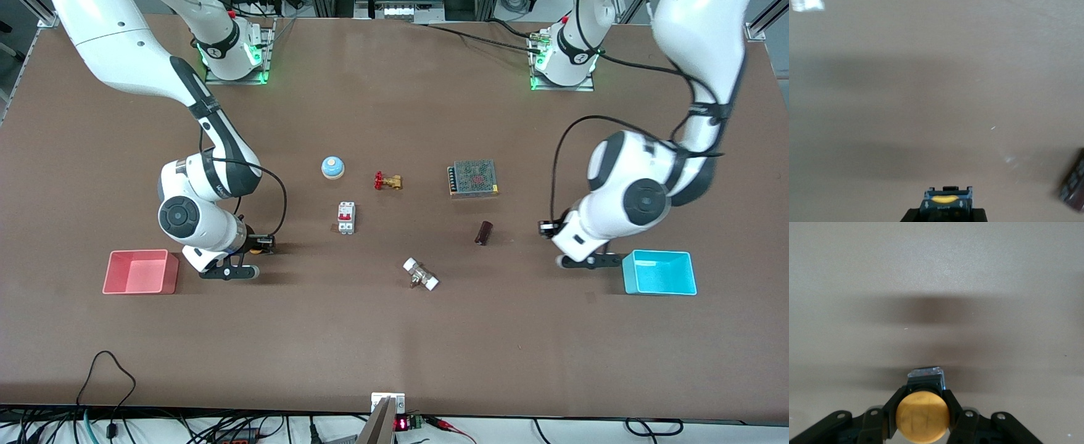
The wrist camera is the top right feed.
what depth is the point at (823, 56) at
=> 0.270 meters.
How distant is the point at (994, 49) from the point at (816, 91)?
=> 0.176 meters.
How far does the camera sit from the point at (985, 136)?
=> 0.276 meters.
Estimate depth: the point at (816, 91).
=> 0.279 meters.
How far away from the viewer does the point at (994, 49) sit?
=> 0.255 meters.
